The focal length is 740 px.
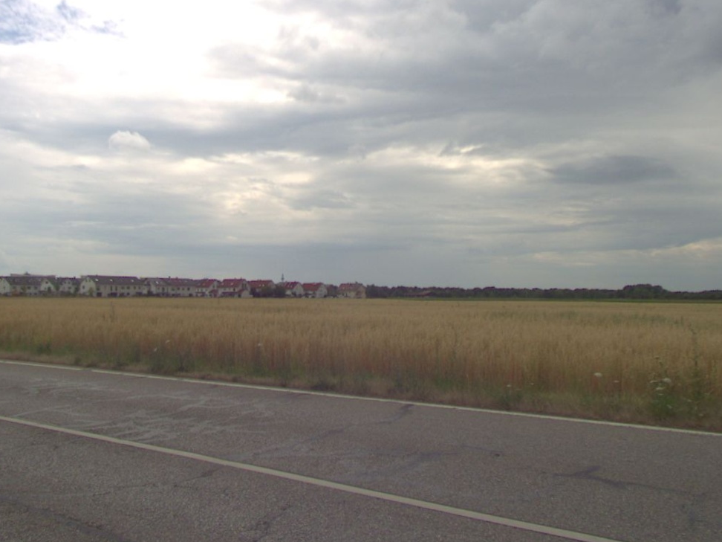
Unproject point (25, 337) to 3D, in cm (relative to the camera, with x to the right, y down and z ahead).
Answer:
(-834, 159, 1755)

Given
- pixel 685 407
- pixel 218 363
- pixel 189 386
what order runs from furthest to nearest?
pixel 218 363 → pixel 189 386 → pixel 685 407

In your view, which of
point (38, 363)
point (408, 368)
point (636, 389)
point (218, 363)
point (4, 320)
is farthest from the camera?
point (4, 320)

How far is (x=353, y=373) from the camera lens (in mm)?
12064

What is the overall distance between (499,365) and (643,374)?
1.89 metres

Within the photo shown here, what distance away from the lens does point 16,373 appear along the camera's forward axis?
500 inches

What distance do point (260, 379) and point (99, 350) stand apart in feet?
17.0

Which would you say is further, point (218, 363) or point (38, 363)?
point (38, 363)

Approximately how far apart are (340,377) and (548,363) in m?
2.95

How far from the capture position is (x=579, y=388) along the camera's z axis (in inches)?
391

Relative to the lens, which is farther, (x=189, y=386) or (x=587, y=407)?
(x=189, y=386)

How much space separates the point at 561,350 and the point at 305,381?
379cm

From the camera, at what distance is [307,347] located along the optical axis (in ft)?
43.0

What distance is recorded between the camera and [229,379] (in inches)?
451

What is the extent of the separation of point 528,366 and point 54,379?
7385mm

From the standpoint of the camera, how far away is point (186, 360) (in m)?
12.5

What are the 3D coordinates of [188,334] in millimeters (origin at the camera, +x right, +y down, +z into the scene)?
(-3529, 1264, 14764)

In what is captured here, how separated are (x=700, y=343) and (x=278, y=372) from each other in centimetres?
617

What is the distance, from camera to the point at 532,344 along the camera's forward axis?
11627 mm

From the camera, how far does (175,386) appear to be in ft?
36.0

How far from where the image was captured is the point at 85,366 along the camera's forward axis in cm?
1362

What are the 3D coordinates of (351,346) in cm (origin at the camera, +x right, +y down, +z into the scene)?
(-19, 124, 1263)
